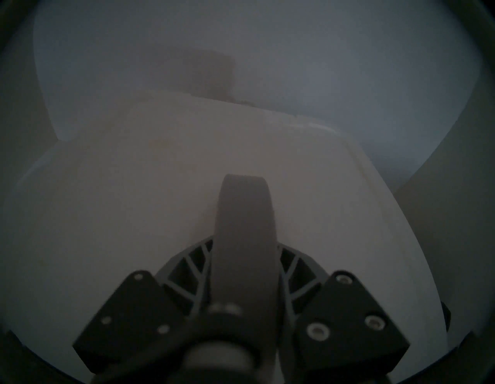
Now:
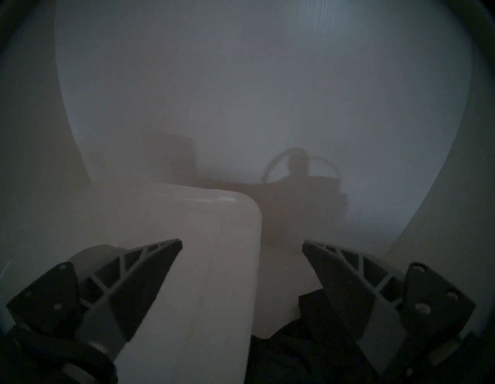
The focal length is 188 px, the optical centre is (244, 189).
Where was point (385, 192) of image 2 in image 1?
[415, 134]
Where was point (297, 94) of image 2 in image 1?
[373, 26]
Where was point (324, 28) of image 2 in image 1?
out of view
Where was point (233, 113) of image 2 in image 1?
[300, 28]
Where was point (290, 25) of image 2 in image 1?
out of view
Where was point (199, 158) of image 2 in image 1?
[236, 82]
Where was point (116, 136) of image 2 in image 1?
[104, 55]
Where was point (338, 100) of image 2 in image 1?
[404, 43]
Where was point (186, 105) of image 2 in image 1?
[237, 9]
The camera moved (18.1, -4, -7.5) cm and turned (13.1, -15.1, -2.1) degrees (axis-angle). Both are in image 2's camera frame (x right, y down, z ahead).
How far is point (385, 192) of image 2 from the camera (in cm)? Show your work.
In image 1: (415, 134)
Lens distortion: too large to triangulate
Depth by eye: about 32.6 cm
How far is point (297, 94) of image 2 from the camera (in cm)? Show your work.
In image 1: (373, 26)
Lens distortion: too large to triangulate
Depth by eye: about 28.7 cm
